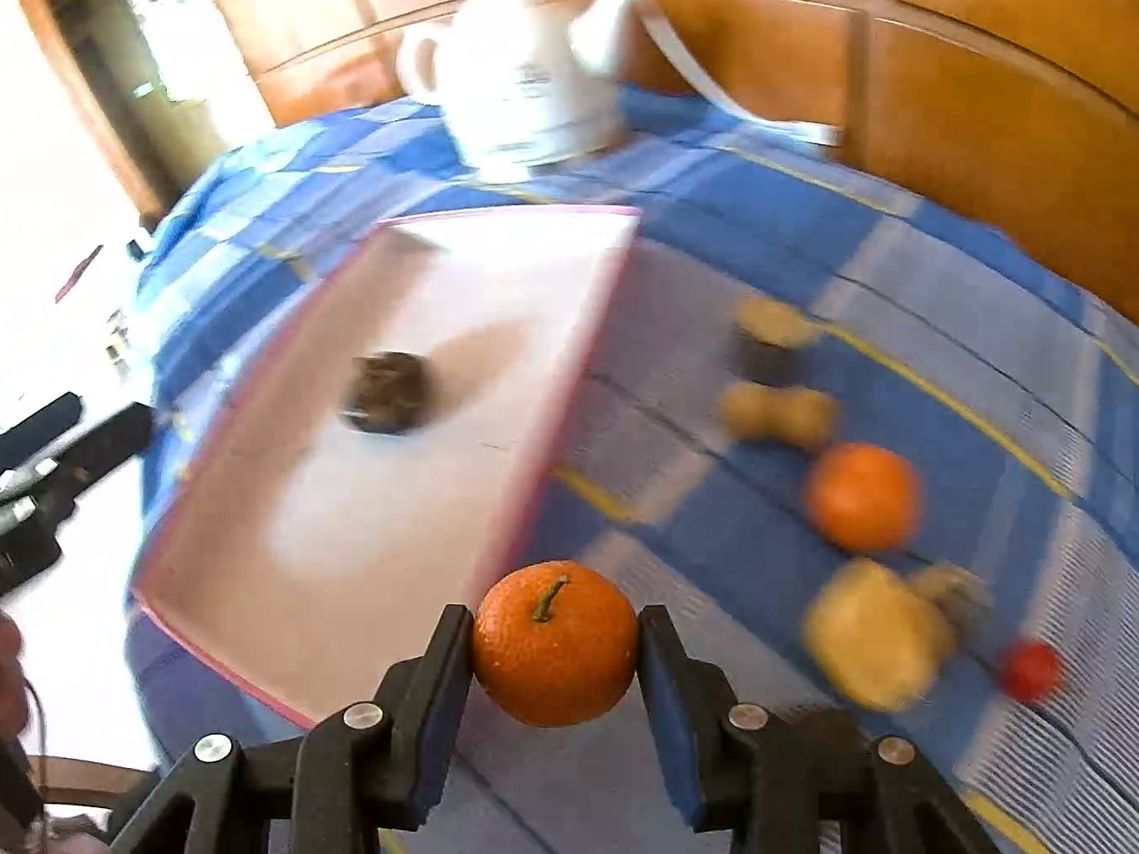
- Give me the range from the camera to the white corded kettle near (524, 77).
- It's roughly 295 millimetres from the lens.
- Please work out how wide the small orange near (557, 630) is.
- Just about 36 millimetres.
